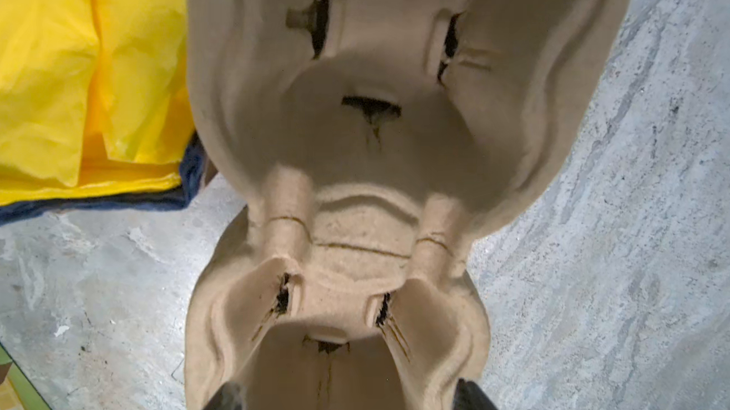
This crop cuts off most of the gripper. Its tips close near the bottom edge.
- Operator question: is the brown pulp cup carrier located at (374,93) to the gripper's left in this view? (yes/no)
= No.
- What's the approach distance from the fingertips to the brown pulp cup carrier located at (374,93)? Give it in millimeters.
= 71
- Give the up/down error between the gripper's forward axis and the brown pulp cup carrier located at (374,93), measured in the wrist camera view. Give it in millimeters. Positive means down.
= -57
